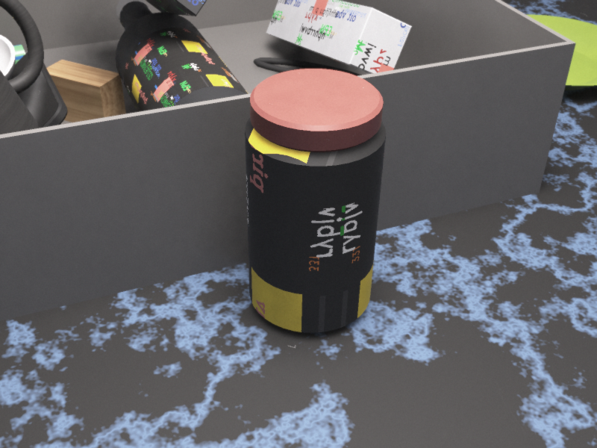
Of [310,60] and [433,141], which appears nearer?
[433,141]

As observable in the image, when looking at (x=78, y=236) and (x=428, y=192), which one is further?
(x=428, y=192)

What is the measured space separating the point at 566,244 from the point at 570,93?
0.246 meters

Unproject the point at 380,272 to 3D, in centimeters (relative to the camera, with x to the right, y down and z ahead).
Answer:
(5.4, 3.2, 49.3)

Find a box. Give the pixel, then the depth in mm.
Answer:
(341,32), 625 mm

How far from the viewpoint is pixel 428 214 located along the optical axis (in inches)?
21.29

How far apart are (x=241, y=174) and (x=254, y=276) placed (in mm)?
65

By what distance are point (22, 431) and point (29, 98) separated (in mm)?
285

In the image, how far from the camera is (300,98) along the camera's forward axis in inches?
15.23

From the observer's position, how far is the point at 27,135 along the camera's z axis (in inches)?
15.44

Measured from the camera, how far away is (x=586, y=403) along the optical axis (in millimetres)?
407

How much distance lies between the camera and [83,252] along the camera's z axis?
44.6cm

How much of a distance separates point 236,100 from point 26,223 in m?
0.136

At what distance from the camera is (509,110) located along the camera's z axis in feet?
1.687

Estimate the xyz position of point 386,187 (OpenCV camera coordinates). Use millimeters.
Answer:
(60, -25, 510)

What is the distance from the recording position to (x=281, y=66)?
728 mm

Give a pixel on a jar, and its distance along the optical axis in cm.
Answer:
(313, 196), 38.2 cm

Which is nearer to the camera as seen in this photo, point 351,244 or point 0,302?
point 351,244

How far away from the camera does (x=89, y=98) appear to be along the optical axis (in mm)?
620
